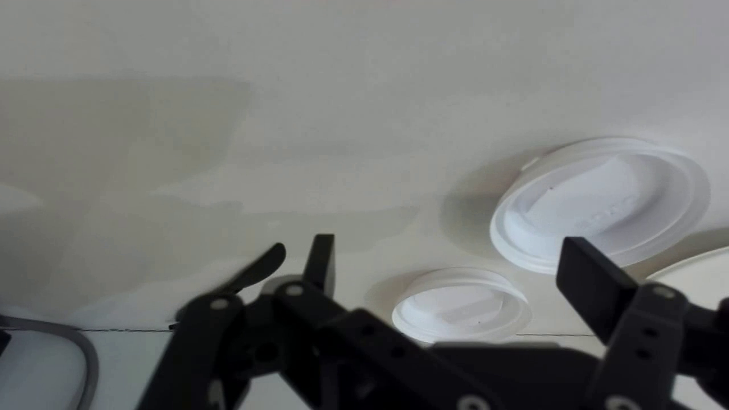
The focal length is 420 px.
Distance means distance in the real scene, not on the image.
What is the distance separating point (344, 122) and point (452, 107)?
0.046 meters

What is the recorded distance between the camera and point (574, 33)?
145 millimetres

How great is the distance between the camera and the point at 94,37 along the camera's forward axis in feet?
0.524

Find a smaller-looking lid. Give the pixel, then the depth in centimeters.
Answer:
(455, 310), 30.4 centimeters

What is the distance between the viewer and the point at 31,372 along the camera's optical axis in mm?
367

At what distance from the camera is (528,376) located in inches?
3.41

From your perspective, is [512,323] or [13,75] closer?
[13,75]

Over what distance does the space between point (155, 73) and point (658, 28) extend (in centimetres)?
18.7

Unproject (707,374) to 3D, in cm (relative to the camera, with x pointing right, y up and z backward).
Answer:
(9.2, -4.6, -11.4)

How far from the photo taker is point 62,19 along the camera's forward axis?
0.155 meters

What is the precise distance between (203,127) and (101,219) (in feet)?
0.382

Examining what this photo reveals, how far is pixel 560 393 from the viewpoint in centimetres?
8.2

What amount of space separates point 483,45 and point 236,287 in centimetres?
23.5

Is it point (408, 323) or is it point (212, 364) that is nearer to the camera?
point (212, 364)

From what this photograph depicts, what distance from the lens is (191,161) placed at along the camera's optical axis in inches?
8.22

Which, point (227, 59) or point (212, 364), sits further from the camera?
point (227, 59)

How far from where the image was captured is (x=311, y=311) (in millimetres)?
105

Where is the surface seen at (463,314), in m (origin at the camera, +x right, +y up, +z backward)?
(0.070, -0.078, -0.305)

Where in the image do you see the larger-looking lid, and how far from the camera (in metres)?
(598,199), 0.207 metres
